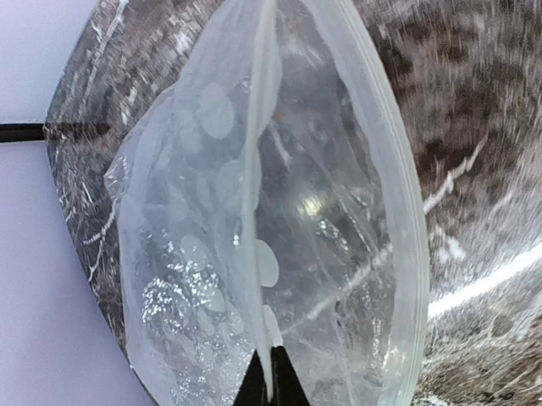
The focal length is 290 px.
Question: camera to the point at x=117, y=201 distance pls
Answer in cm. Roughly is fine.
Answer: It's about 33 cm away.

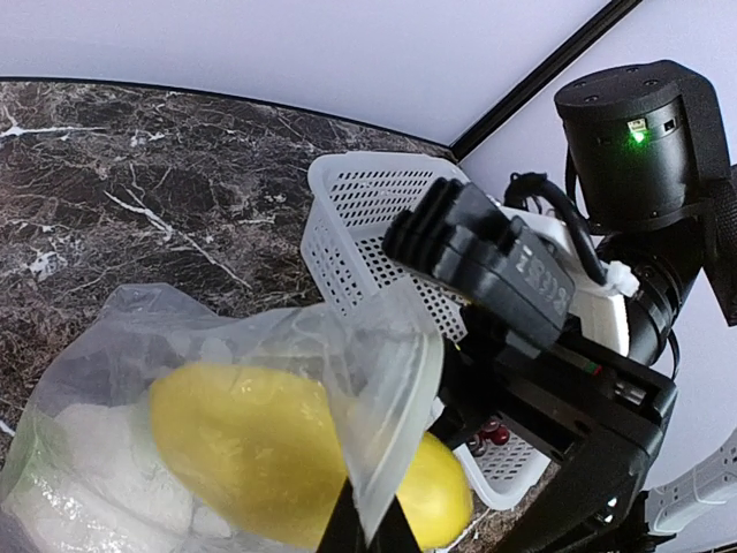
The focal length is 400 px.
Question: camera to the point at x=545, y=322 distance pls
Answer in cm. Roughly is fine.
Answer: It's about 9 cm away.

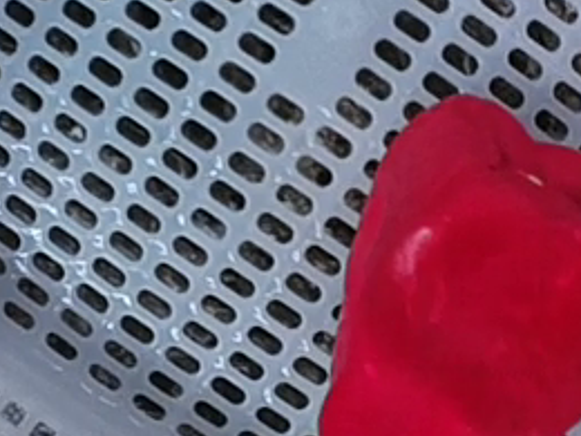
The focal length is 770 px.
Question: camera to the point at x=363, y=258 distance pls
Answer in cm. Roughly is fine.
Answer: It's about 16 cm away.

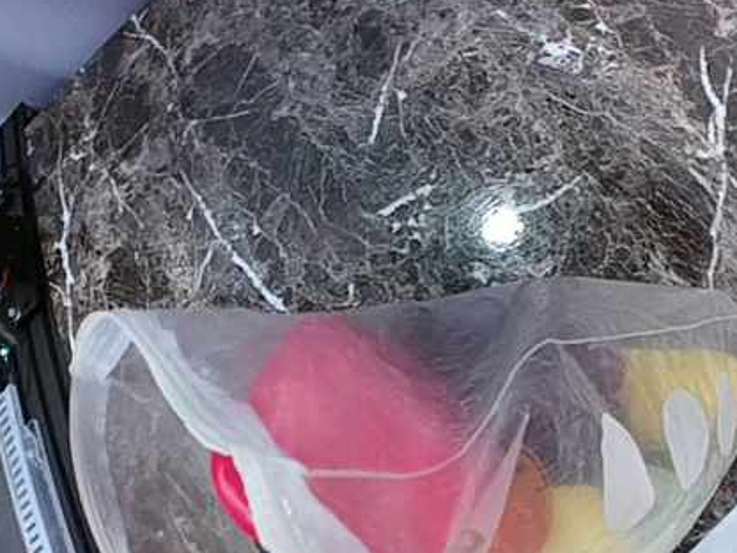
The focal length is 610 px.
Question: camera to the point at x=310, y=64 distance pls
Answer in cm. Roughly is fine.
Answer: It's about 46 cm away.

